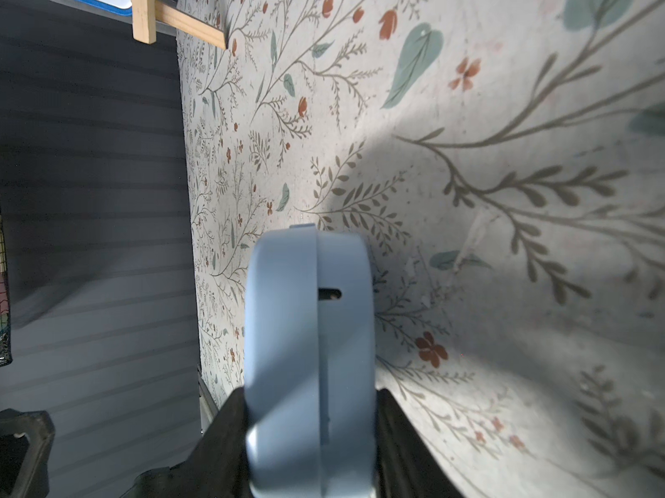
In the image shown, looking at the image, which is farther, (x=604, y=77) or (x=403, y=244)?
(x=403, y=244)

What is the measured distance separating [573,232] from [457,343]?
5.4 centimetres

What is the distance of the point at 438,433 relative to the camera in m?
0.126

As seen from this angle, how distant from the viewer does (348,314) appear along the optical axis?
8.4 centimetres

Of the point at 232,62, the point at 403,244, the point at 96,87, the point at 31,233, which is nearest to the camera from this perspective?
the point at 403,244

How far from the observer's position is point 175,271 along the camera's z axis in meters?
0.611

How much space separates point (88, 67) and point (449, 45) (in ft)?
2.282

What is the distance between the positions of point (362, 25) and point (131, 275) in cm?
63.0

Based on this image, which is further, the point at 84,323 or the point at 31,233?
the point at 84,323

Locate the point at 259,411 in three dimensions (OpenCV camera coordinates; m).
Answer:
(-0.021, 0.044, 0.080)

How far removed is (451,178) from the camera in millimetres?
113

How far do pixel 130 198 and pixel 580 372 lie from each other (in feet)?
2.270

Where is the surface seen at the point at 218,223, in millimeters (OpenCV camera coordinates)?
(-166, -35, 393)

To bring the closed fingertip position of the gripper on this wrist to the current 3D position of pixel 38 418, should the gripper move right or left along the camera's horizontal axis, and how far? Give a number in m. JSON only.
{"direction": "left", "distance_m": 0.180}

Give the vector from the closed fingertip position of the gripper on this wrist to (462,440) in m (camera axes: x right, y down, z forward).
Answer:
(0.058, 0.023, 0.022)

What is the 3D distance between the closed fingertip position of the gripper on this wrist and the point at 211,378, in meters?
0.498

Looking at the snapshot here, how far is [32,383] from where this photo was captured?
48.1 centimetres

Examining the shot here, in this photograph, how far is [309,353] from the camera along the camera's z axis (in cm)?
8.1

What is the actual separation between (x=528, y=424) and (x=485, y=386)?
1.5 centimetres

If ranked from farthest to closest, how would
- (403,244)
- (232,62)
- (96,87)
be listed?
(96,87) > (232,62) > (403,244)

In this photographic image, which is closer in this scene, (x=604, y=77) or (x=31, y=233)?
(x=604, y=77)

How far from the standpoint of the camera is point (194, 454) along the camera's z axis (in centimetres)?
6.5

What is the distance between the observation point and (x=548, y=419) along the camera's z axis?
94 millimetres

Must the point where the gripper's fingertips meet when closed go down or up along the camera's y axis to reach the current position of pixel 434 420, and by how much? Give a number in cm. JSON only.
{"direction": "down", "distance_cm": 2.2}

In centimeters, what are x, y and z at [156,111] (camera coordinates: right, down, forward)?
(-37.6, -27.4, 56.7)

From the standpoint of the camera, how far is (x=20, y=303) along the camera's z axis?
1.518 ft

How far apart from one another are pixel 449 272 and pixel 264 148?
0.645 feet
